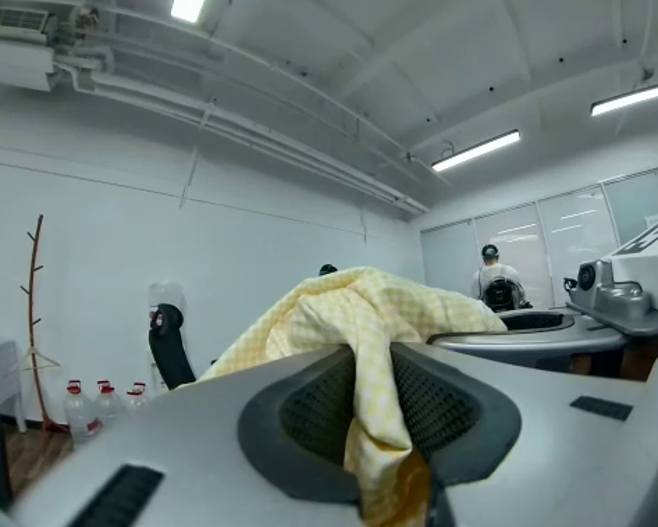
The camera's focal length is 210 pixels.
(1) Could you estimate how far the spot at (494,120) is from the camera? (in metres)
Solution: about 2.04 meters
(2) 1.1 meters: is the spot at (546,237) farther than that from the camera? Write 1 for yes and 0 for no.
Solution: 1
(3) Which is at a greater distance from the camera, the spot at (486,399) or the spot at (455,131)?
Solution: the spot at (455,131)
